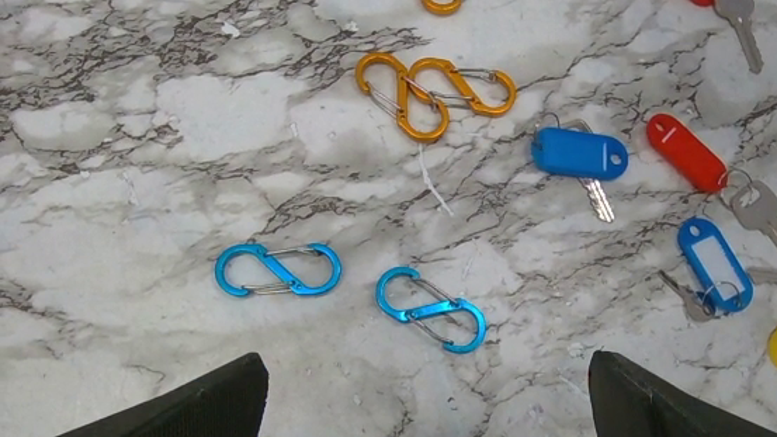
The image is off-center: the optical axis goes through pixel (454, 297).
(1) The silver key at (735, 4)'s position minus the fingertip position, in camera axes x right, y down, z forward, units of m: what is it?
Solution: (0.156, -0.173, 0.140)
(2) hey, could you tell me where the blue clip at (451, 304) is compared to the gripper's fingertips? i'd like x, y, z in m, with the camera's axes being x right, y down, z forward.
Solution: (0.006, -0.015, 0.090)
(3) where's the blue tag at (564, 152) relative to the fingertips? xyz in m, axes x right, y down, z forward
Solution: (0.058, -0.086, 0.108)
